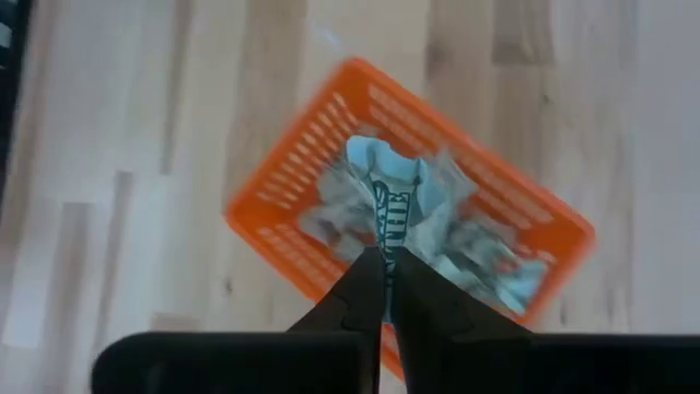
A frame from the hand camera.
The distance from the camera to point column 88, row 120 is 27.5 cm.
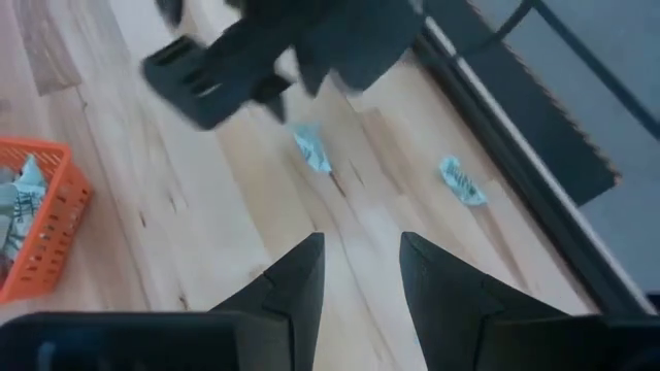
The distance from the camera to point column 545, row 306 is 6.2 cm.
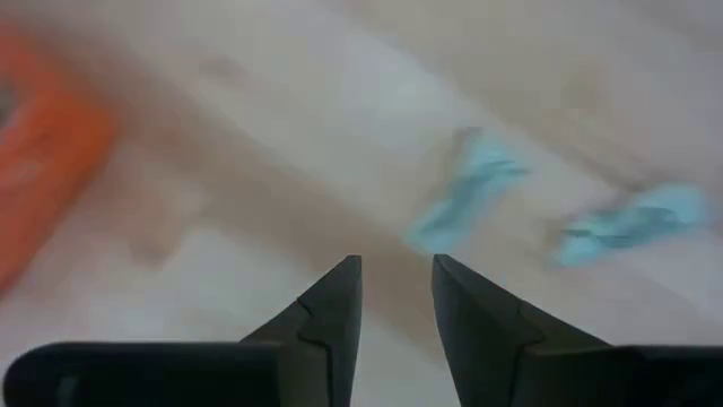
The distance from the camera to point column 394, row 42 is 16.6 cm.
